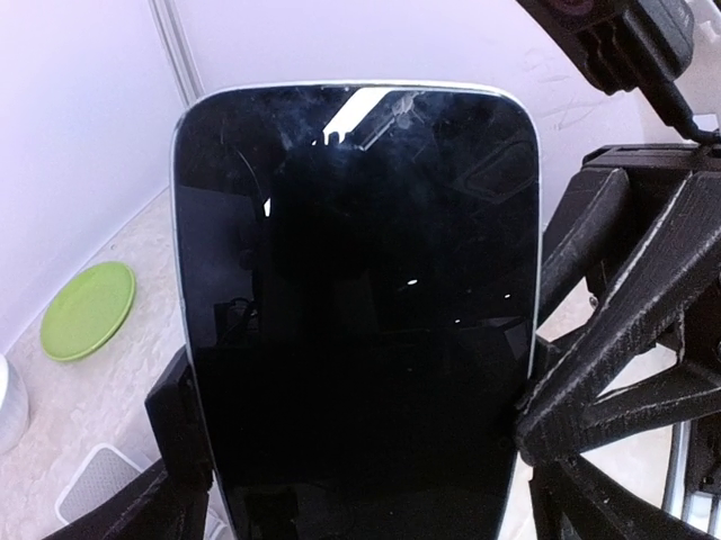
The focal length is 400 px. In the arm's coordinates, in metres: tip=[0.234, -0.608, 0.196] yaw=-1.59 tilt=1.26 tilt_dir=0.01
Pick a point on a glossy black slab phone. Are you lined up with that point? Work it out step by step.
Glossy black slab phone: pixel (356, 219)
Spot straight below the gripper: (366, 467)
Gap right in the image ≈ 0.006 m, ignoring height (the point only appears left of the landing spot because of the viewpoint)
Gap up in the image ≈ 0.023 m
Image right, in the arm's axes = (cos(yaw), sin(yaw)) = (cos(-1.59), sin(-1.59)) = (-0.019, -1.000)
Image up, in the arm's axes = (-sin(yaw), cos(yaw)) = (1.000, -0.019)
Move = gap right * image right + gap up * image up = 0.006 * (-0.019, -1.000) + 0.023 * (1.000, -0.019) = (0.023, -0.006) m
Goal = tip + move = (0.234, -0.608) + (0.023, -0.006) = (0.257, -0.614) m
Length of the move = sqrt(0.023^2 + (-0.006)^2) = 0.024 m
Lined up (within 0.02 m)? 0.024 >= 0.02, so no
